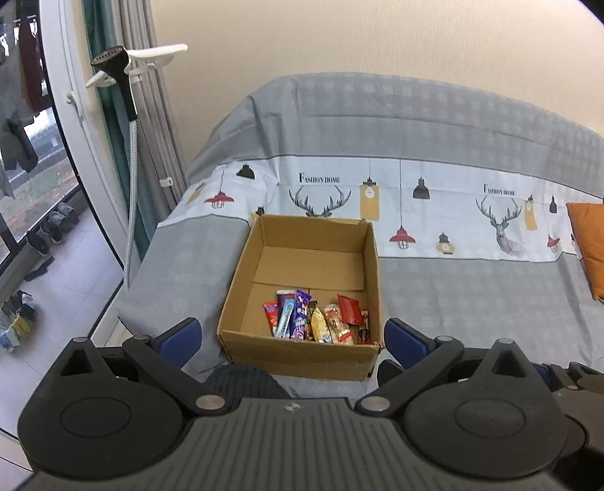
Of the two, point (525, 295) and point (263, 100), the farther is point (263, 100).
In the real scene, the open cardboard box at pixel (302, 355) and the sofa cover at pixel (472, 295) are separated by 480 mm, point to point.
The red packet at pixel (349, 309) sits 566 mm from the camera.
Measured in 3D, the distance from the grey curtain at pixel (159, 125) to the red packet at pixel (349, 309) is 988 mm.
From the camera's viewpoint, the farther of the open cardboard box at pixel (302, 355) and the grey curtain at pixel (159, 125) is the grey curtain.
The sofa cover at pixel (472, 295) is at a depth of 627 mm.
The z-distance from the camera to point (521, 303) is 579 mm.
